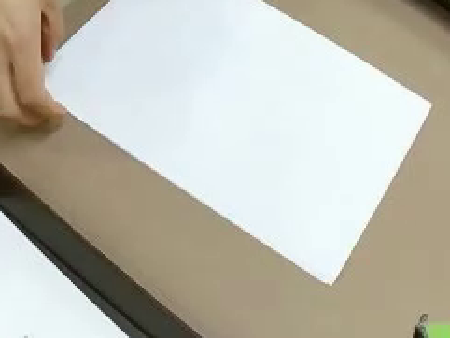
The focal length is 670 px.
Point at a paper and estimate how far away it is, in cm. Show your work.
Location: (284, 131)
Endpoints: (100, 11), (382, 197)
Span in pixels = sqrt((382 - 100)^2 + (197 - 11)^2) = 338 px
Real span: about 30.0 cm
Distance = focal length * real span / span in pixels = 670 * 30.0 / 338 = 59.5 cm
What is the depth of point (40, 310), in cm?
46.3
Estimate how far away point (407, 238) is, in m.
0.530
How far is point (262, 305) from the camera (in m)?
0.490
